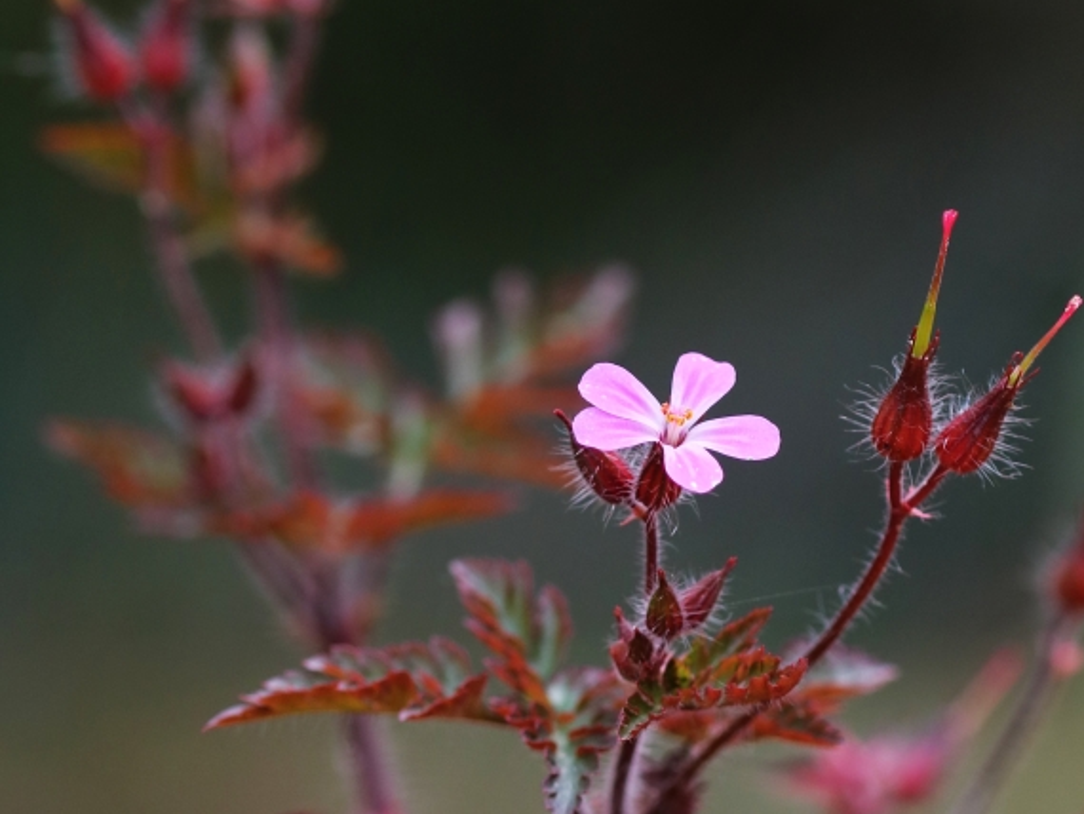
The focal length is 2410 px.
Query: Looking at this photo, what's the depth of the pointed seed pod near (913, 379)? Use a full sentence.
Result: The range from the camera to the pointed seed pod near (913, 379) is 19.0 centimeters.
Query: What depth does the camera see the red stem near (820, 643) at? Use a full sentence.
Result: The range from the camera to the red stem near (820, 643) is 20.0 centimeters.
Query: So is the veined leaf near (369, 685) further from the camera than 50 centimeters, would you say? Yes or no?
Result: no
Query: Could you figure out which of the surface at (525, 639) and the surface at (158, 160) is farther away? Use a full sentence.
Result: For the surface at (525, 639) versus the surface at (158, 160), the deeper object is the surface at (158, 160).
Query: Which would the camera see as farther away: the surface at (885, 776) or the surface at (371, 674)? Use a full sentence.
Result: From the camera's viewpoint, the farther of the surface at (885, 776) and the surface at (371, 674) is the surface at (885, 776).
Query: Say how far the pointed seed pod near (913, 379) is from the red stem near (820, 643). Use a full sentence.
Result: In the real scene, the pointed seed pod near (913, 379) and the red stem near (820, 643) are separated by 2.4 centimeters, point to point.
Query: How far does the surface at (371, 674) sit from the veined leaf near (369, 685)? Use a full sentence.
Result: Going straight from the veined leaf near (369, 685) to the surface at (371, 674) covers 0.9 centimeters.
